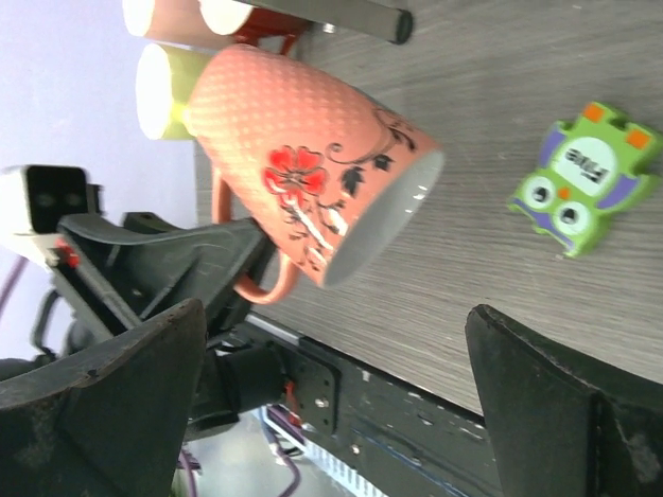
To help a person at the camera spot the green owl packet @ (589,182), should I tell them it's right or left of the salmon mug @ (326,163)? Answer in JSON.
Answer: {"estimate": "right"}
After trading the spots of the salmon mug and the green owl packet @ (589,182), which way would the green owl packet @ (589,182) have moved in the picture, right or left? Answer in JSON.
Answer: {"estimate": "left"}
